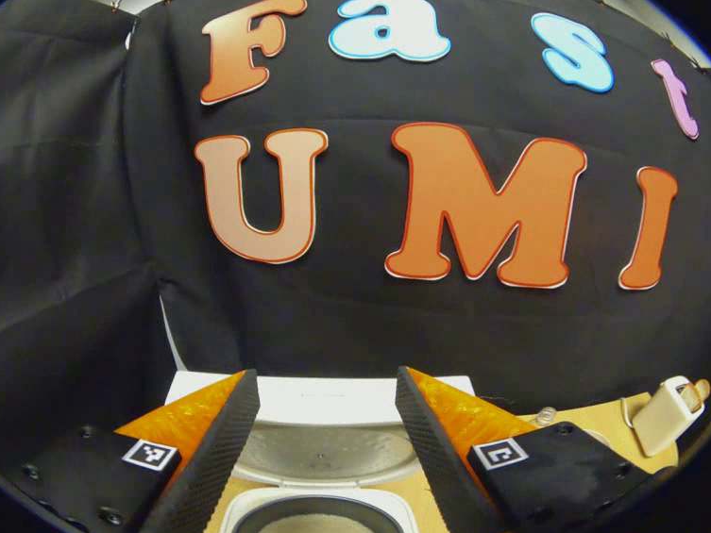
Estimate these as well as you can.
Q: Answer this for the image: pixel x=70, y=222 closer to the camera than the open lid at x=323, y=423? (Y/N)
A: N
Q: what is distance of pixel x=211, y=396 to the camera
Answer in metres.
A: Pixel x=211, y=396 lies at roughly 0.110 m from the camera.
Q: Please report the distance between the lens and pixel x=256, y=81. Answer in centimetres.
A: From where the picture was taken, pixel x=256, y=81 is about 50.2 cm away.
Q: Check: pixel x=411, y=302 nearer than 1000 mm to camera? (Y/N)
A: Y
